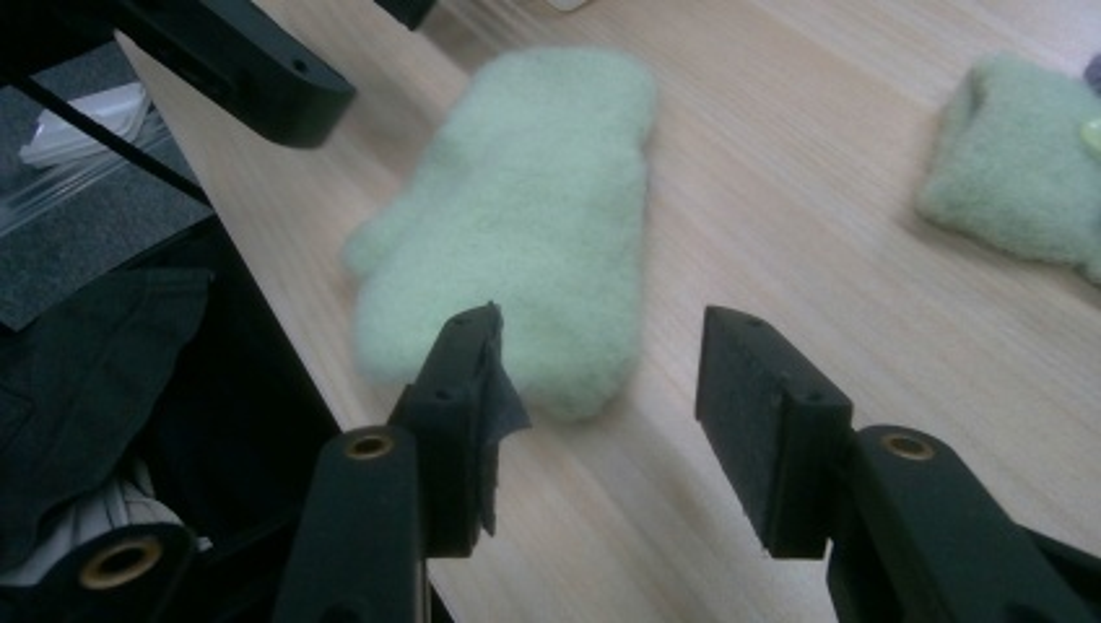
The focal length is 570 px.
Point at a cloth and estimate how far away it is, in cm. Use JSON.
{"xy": [533, 221], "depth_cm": 13.7}
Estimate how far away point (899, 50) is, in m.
0.18
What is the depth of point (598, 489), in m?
0.13
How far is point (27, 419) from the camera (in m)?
0.23
